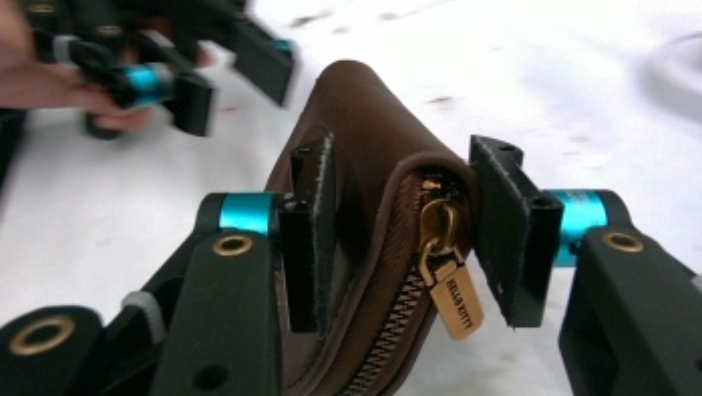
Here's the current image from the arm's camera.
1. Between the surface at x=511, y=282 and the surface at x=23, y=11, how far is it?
18.7 centimetres
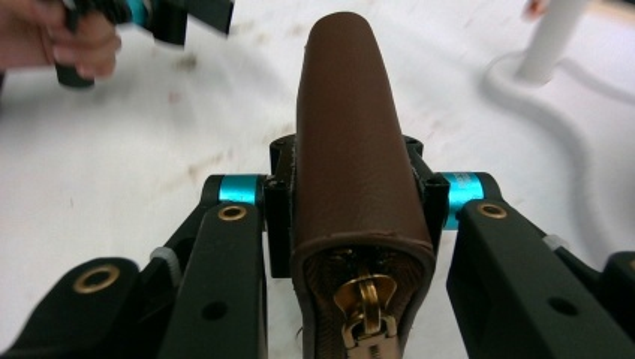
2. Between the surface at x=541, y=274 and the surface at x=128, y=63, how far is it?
37.0 centimetres
